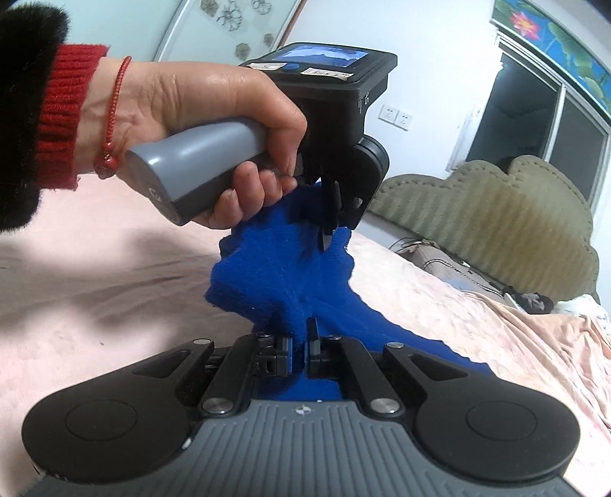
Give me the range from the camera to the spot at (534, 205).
The spot at (534, 205) sits about 1.19 m away.
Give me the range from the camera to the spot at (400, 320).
The spot at (400, 320) sits about 0.39 m away.
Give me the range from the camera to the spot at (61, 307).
The spot at (61, 307) sits about 0.16 m away.
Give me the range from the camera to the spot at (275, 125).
The spot at (275, 125) sits about 0.13 m away.
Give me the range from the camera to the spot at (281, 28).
The spot at (281, 28) sits about 1.24 m away.
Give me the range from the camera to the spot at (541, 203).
The spot at (541, 203) sits about 1.18 m away.
